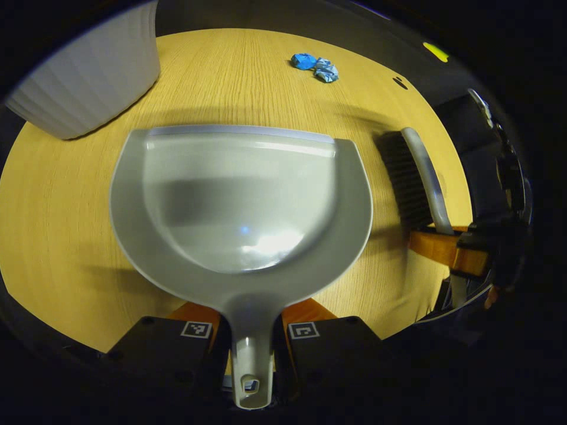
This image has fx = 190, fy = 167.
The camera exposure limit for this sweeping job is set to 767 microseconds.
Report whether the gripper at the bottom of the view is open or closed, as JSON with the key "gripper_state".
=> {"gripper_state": "closed"}
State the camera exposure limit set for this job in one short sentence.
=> The camera exposure limit is 767 microseconds.
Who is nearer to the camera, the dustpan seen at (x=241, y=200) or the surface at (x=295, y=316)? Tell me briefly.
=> The surface at (x=295, y=316), by the look of it.
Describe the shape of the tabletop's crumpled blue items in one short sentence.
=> They are small, irregular, roughly rounded lumps.
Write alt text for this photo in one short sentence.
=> A wrist-camera view of a gripper holding a grey dustpan over a wooden table, with a brush to the right and crumpled blue wrappers at the back.
